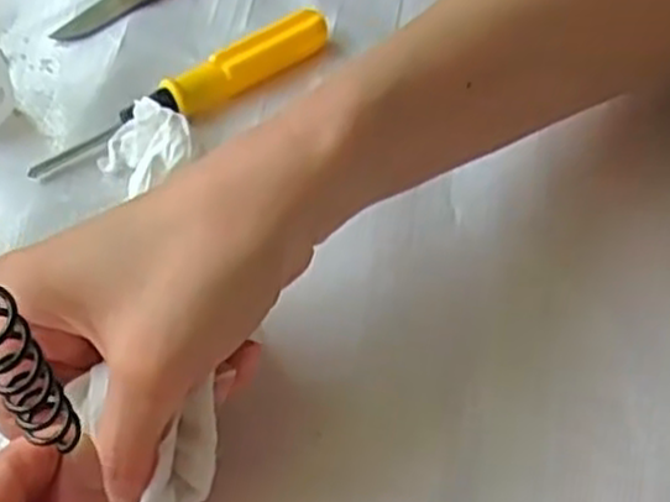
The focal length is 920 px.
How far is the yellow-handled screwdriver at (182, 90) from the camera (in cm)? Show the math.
Opposite edges: (35, 180), (326, 21)
Real size across the line of sight ~ 13.8 cm
Apparent size = sqrt((326 - 35)**2 + (180 - 21)**2) = 332 px
Distance = focal length * real size / apparent size = 920 * 13.8 / 332 = 38.2 cm
